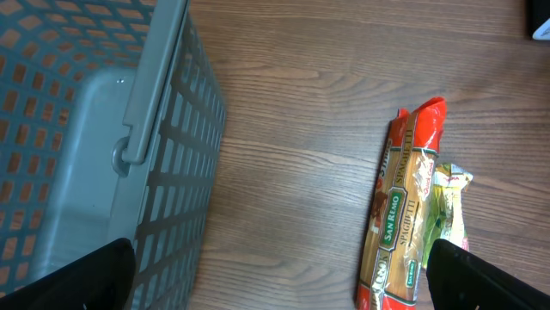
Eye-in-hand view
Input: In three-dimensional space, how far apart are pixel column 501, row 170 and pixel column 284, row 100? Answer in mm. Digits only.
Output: 322
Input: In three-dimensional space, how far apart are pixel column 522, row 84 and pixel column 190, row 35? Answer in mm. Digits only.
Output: 459
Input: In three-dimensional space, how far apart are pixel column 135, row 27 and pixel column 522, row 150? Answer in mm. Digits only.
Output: 526
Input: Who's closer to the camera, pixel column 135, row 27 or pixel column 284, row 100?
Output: pixel column 135, row 27
